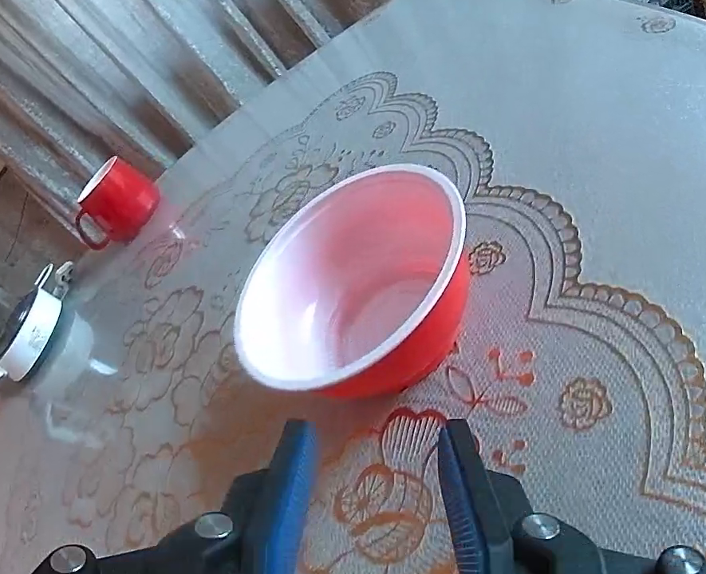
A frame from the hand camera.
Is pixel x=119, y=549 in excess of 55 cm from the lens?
no

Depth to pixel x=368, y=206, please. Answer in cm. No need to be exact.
24 cm

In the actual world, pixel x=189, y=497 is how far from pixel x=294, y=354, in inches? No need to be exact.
4 in

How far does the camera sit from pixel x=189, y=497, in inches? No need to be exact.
10 in

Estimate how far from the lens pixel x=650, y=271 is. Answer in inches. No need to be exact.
7 in

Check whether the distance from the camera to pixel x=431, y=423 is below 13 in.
yes

